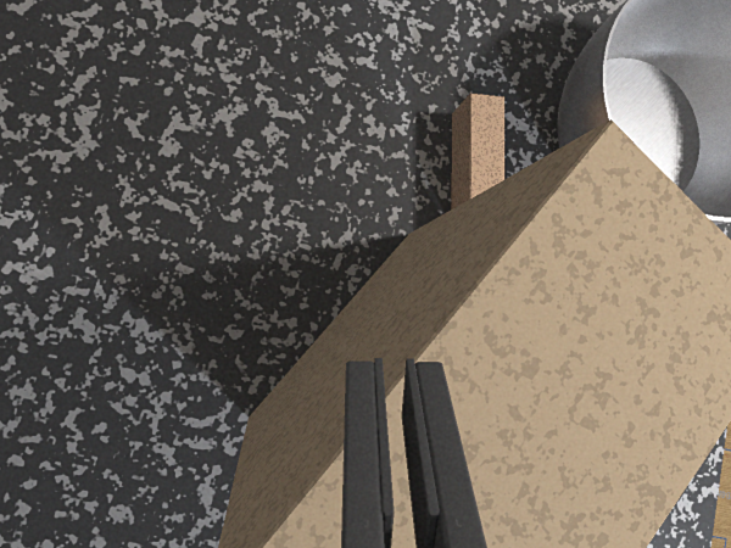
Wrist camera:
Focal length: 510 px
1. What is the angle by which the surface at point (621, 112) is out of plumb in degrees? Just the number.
90
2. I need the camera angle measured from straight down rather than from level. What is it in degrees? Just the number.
11
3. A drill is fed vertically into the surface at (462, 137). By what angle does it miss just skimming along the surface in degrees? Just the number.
0
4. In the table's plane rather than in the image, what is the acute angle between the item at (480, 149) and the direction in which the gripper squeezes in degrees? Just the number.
90
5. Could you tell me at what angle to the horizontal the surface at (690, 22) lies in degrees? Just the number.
78
